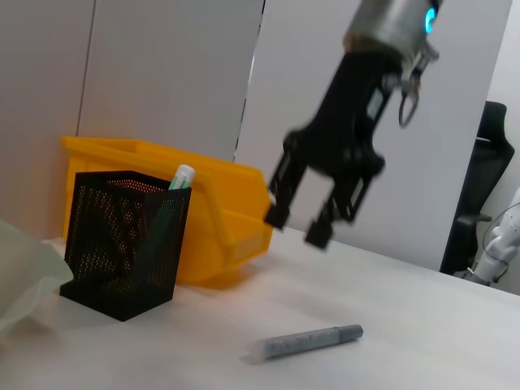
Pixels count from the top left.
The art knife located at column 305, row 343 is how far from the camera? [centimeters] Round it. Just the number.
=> 41
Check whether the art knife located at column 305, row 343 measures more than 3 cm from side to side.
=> no
